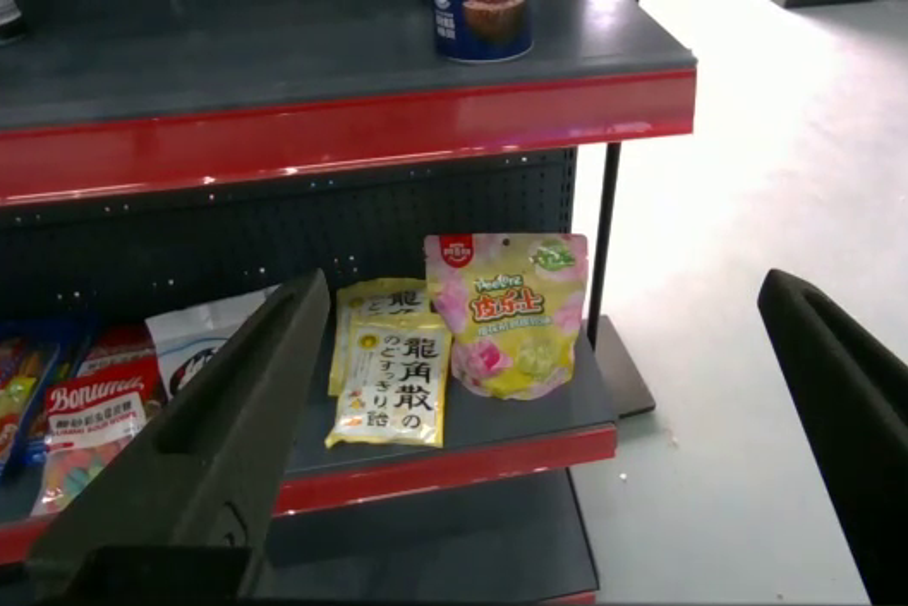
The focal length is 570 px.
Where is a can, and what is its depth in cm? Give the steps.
Location: (486, 43)
Opposite edges: (436, 31), (531, 31)
Span in pixels = 531 - 436 = 95 px
Physical span: about 5.9 cm
Distance from the camera = focal length * physical span / span in pixels = 570 * 5.9 / 95 = 35.4 cm
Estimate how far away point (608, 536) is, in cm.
106.6
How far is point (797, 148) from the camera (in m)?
2.010
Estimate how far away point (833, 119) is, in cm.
214.8
